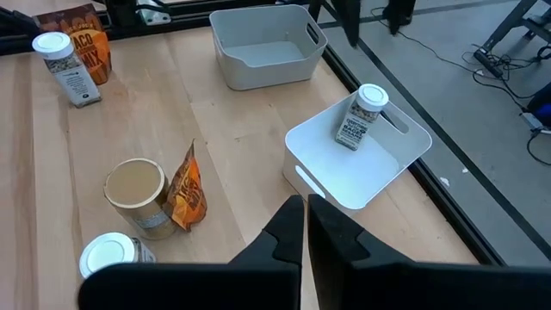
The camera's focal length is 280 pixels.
On a round trip from its current spot to the white cap near (52, 44) and back, does the gripper's return leg head left in the camera view? Answer: No
If this image were projected onto a see-through screen, is the white-capped jar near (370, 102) on the right or left for viewers behind the screen? Answer: Left
If this photo were printed as a transparency, would the white-capped jar appear on the right or left when viewed face-up? Answer: Right
Of the two sideways gaps around the white cap near (52, 44), is the gap to the left border the larger one? Answer: No
